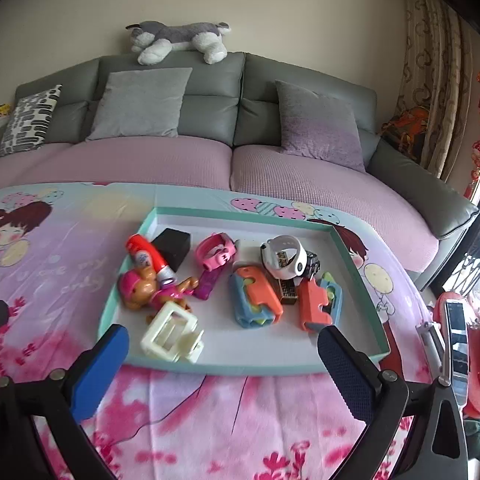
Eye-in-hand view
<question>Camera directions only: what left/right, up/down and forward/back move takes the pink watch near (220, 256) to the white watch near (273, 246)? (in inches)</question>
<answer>Right by 2.4 inches, up by 0.5 inches and forward by 0.2 inches</answer>
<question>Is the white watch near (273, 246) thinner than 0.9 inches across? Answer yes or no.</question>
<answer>No</answer>
